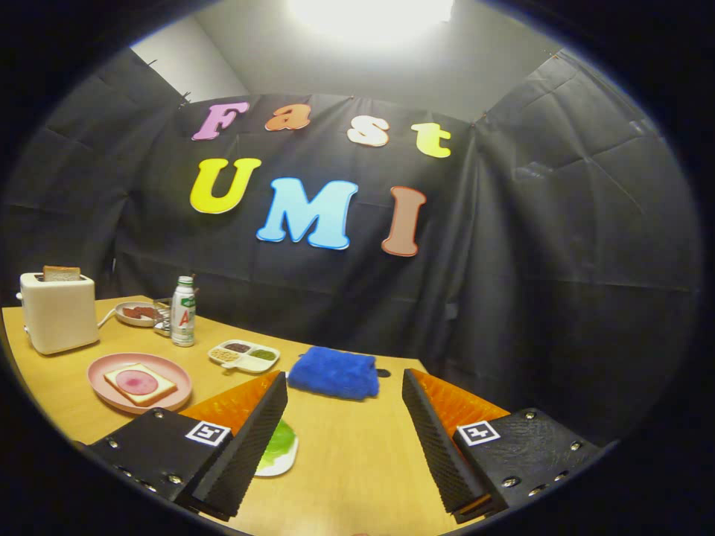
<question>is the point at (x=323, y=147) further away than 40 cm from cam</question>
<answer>Yes</answer>
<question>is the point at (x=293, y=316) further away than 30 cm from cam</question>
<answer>Yes</answer>
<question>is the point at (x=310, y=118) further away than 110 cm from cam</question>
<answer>No</answer>
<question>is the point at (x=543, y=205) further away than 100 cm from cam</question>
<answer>No</answer>
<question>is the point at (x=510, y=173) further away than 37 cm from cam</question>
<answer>Yes</answer>
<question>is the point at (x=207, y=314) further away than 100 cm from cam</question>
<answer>No</answer>
